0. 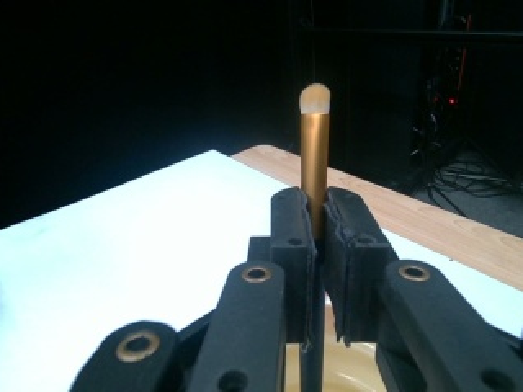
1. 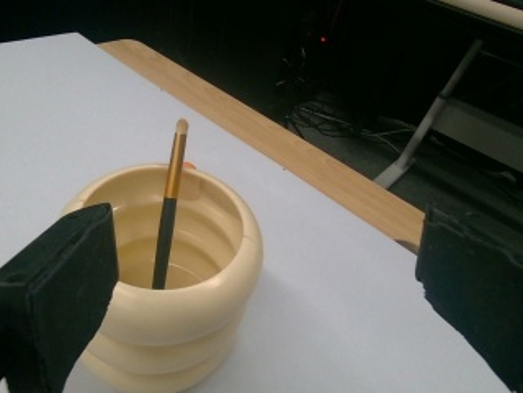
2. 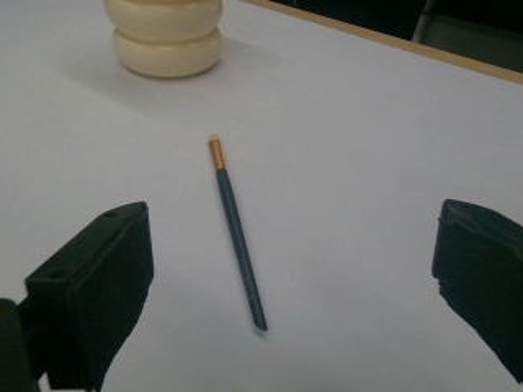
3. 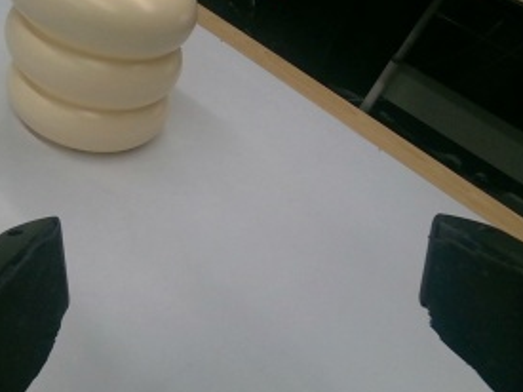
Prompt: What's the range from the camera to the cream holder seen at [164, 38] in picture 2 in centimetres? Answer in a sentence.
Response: The camera's distance to the cream holder seen at [164, 38] in picture 2 comes out to 29.9 cm.

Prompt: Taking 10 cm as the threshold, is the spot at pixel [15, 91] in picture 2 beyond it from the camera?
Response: Yes.

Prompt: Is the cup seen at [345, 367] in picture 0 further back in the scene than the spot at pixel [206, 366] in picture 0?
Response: Yes.

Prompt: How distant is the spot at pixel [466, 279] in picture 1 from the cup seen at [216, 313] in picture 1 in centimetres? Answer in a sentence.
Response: The distance separating the cup seen at [216, 313] in picture 1 and the spot at pixel [466, 279] in picture 1 is roughly 10.3 cm.

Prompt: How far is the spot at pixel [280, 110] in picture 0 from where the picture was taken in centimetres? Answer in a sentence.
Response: The camera depth at the spot at pixel [280, 110] in picture 0 is 141.4 cm.

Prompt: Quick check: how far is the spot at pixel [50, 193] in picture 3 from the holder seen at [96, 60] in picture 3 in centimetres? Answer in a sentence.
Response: The holder seen at [96, 60] in picture 3 lies at a distance from the spot at pixel [50, 193] in picture 3 of about 7.6 cm.

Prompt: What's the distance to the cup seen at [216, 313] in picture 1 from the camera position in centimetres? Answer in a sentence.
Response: The cup seen at [216, 313] in picture 1 is at a depth of 15.5 cm.

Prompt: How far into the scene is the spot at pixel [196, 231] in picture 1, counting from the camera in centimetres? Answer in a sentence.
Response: Relative to the camera, the spot at pixel [196, 231] in picture 1 sits at a depth of 23.4 cm.

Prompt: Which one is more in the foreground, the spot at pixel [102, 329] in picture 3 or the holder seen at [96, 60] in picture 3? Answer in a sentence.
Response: Looking at the spot at pixel [102, 329] in picture 3 and the holder seen at [96, 60] in picture 3, the camera sits closer to the spot at pixel [102, 329] in picture 3.

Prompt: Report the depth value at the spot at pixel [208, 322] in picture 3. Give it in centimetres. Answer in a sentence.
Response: The spot at pixel [208, 322] in picture 3 is at a depth of 20.3 cm.

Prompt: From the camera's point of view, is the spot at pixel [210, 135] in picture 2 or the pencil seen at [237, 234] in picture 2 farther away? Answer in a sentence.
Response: Out of the pencil seen at [237, 234] in picture 2 and the spot at pixel [210, 135] in picture 2, the one further from the camera is the spot at pixel [210, 135] in picture 2.

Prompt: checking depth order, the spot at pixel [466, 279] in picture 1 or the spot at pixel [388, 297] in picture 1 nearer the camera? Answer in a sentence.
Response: Looking at the spot at pixel [466, 279] in picture 1 and the spot at pixel [388, 297] in picture 1, the camera sits closer to the spot at pixel [466, 279] in picture 1.

